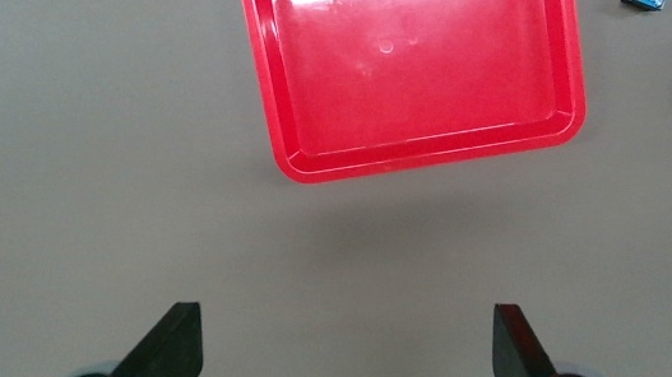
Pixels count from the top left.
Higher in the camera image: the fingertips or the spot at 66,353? The fingertips.
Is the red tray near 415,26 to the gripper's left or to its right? Right.
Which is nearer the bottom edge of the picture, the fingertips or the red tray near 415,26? The fingertips.
